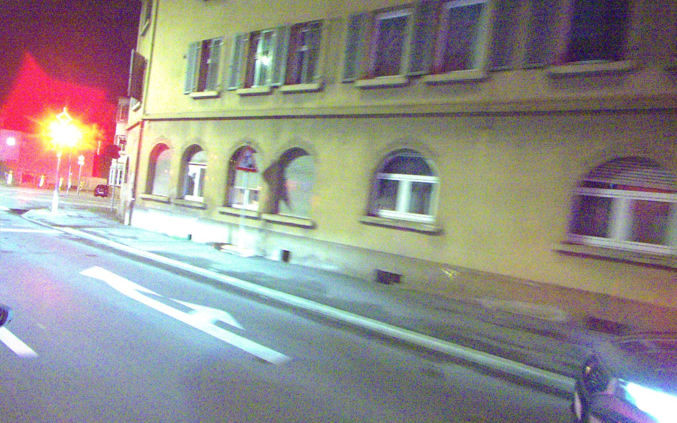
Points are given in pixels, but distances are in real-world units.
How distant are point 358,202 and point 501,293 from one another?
3573mm

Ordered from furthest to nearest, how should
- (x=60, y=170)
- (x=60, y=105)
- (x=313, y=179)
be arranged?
(x=60, y=170)
(x=60, y=105)
(x=313, y=179)

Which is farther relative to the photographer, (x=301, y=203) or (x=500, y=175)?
(x=301, y=203)

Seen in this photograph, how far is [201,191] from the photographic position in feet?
38.2

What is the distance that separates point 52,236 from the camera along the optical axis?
957cm

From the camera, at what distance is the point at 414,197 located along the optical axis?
8264 mm

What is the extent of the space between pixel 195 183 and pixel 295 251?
494 cm

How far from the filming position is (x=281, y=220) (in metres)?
9.30

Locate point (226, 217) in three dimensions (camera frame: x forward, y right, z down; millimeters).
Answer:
(10481, -3413, -97)

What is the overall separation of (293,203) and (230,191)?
8.09 feet

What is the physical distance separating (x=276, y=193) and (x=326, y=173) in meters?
1.76

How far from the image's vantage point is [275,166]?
9.64 meters

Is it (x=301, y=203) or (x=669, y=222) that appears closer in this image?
(x=669, y=222)

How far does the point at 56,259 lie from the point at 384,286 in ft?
21.8

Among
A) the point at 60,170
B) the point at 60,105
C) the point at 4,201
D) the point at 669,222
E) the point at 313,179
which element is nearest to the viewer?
the point at 669,222

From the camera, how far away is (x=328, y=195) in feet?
28.7

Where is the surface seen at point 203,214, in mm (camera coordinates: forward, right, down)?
(10962, -4305, -208)

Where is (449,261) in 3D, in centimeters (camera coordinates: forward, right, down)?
(724, 229, 80)

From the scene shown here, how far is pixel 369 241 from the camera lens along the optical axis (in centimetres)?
815

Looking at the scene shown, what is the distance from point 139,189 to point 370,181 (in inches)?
363

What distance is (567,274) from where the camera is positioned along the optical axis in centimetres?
625

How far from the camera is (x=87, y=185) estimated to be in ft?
214

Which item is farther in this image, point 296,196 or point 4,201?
point 4,201
